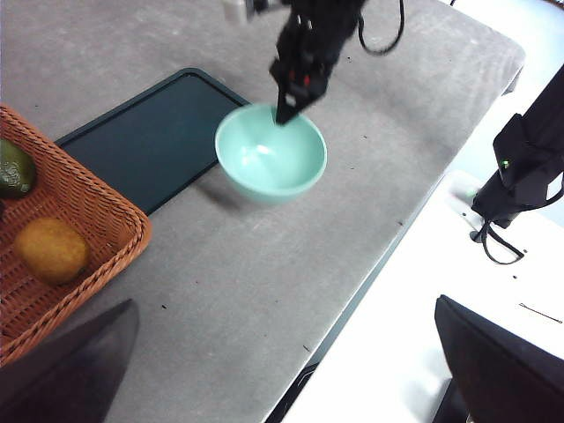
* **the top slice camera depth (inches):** Not in this picture
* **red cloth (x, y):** Red cloth not found
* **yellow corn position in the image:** Not in this picture
